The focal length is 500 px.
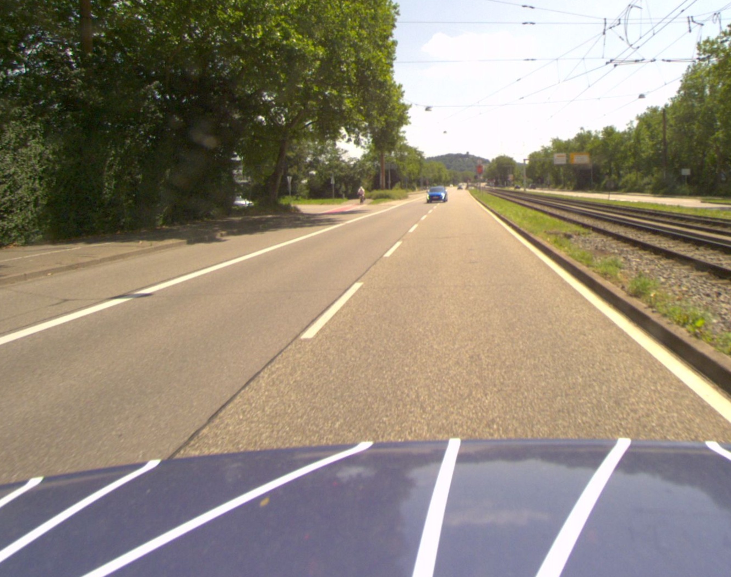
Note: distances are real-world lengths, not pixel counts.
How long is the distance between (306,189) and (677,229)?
225 ft

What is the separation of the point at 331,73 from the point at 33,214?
37.0 feet

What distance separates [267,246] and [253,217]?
11.9m

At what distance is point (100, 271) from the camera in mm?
12724

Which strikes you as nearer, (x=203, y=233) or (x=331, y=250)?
(x=331, y=250)

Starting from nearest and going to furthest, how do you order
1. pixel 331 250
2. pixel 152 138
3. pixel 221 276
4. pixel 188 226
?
pixel 221 276
pixel 331 250
pixel 152 138
pixel 188 226

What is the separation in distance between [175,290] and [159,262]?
4226 millimetres

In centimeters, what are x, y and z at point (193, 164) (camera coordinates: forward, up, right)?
(2354, 568, -746)

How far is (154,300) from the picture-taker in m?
9.09

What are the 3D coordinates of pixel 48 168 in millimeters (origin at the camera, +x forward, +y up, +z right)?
(15907, 3615, -8874)

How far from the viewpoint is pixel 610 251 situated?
428 inches

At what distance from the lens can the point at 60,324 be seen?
309 inches

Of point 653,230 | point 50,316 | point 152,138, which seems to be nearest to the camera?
point 50,316

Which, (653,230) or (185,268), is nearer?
(185,268)

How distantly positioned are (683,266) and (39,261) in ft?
46.8

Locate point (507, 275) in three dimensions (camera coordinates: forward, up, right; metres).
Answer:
(8.97, 0.23, 2.65)

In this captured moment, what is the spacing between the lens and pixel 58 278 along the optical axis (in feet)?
39.1

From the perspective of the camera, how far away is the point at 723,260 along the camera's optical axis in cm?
944

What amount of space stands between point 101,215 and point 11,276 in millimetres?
6706

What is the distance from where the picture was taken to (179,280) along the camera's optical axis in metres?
10.8

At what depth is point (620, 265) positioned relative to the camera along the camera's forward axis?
8692 mm

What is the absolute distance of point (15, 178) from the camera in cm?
1477

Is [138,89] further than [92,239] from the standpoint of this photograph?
Yes
